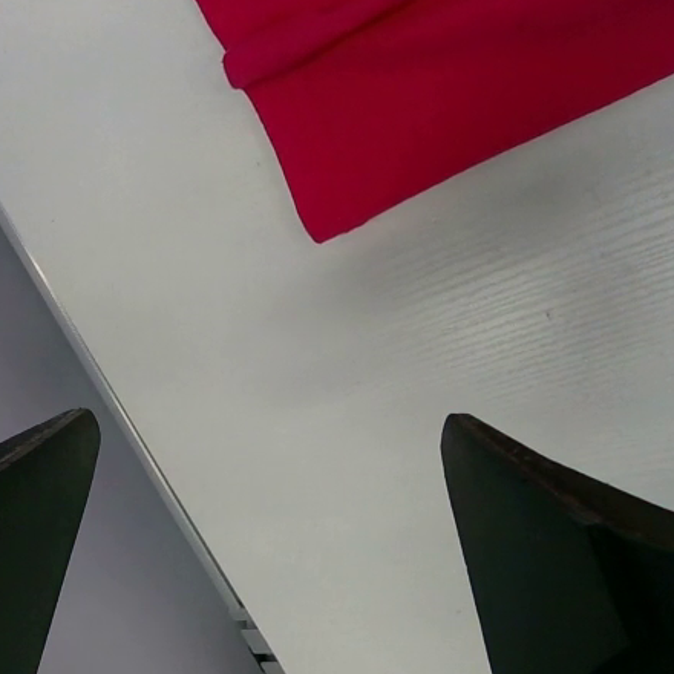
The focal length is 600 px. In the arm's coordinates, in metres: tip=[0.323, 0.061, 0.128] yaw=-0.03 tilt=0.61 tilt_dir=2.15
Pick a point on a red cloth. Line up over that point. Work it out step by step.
Red cloth: at (383, 83)
Spot straight below the gripper: (383, 296)
Gap right in the image ≈ -0.001 m
Gap up in the image ≈ 0.080 m
Image right, in the arm's axes = (cos(yaw), sin(yaw)) = (cos(-0.03), sin(-0.03)) = (1.000, -0.030)
Image up, in the arm's axes = (-sin(yaw), cos(yaw)) = (0.030, 1.000)
Move = gap right × image right + gap up × image up = -0.001 × (1.000, -0.030) + 0.080 × (0.030, 1.000) = (0.001, 0.080) m
New position = tip + move = (0.323, 0.061) + (0.001, 0.080) = (0.324, 0.141) m
Length of the move = √(0.001² + 0.080²) = 0.080 m
Lined up before moving (within 0.02 m)? 0.080 ≥ 0.02, so no
